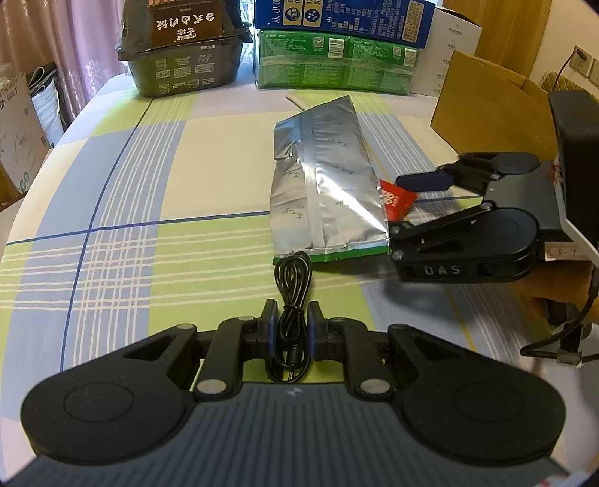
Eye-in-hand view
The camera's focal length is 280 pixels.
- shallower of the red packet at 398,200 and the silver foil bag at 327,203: The silver foil bag
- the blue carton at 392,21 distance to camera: 12 inches
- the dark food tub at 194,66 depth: 13 inches
